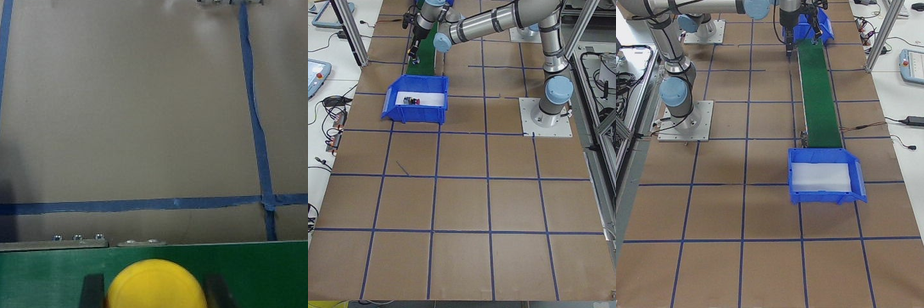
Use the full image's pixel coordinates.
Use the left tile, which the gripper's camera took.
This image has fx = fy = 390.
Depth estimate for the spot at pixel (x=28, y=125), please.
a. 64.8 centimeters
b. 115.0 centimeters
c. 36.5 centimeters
c
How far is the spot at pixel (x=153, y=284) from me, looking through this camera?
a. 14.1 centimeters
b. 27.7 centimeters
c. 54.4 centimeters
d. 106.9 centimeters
a
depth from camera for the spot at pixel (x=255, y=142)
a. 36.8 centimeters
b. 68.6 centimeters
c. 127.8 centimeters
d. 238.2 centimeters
a
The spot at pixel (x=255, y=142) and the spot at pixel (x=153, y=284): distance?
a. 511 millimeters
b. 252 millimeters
b
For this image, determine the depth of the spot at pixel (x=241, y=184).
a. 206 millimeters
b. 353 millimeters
b
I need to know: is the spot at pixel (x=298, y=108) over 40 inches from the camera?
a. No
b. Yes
a
